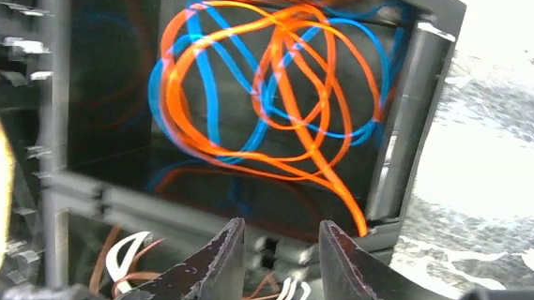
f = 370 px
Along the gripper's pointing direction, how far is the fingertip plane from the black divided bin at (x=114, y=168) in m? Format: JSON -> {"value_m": 0.055}
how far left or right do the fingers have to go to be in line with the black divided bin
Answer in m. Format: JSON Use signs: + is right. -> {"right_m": -0.093}
